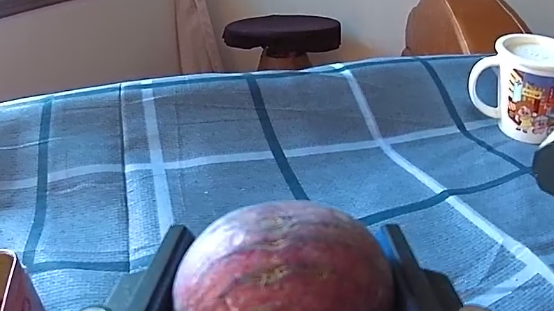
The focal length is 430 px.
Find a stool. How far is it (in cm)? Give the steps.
Position in the image: (285, 37)
Edges: (224, 42), (340, 42)
Span in the image = 340 - 224 = 116 px
True span ~ 57.0 cm
Depth = focal length * true span / span in the image = 430 * 57.0 / 116 = 211.3 cm
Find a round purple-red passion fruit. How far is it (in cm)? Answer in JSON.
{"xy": [281, 295], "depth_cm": 7.4}
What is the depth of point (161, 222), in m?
0.285
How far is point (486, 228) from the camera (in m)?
0.268
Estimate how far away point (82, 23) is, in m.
1.582
